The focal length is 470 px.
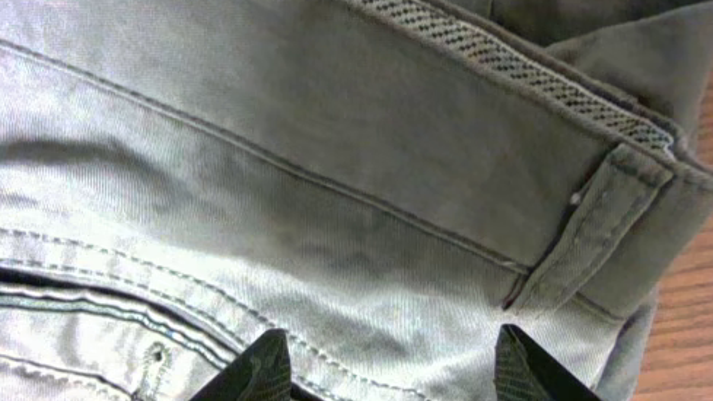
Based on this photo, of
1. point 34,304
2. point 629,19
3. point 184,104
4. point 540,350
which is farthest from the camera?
point 34,304

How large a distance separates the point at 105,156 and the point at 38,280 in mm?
51

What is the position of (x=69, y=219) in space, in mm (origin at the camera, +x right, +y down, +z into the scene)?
(-89, 6, 154)

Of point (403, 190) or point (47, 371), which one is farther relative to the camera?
point (47, 371)

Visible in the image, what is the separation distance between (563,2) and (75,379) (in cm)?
19.5

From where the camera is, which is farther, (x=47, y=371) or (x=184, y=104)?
(x=47, y=371)

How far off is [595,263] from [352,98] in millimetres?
85

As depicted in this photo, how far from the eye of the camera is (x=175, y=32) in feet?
0.435

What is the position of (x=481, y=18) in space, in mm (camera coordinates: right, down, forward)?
(32, -47, 119)

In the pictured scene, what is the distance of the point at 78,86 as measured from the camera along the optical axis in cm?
14.1

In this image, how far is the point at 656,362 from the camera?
0.146m

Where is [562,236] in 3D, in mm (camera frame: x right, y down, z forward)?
(60, 11, 133)

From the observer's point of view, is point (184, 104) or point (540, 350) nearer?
point (540, 350)

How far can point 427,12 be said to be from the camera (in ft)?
0.394

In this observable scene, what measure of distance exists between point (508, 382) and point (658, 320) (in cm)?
8.9

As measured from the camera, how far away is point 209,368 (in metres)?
0.160

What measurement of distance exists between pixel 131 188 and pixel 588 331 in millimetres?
145

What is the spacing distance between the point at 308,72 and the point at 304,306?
71 mm

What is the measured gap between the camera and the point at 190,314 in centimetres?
15.7

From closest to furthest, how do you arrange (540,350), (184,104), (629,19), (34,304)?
(540,350)
(629,19)
(184,104)
(34,304)

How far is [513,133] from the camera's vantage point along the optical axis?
0.416 feet

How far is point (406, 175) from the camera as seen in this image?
0.135m

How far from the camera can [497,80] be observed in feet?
0.403
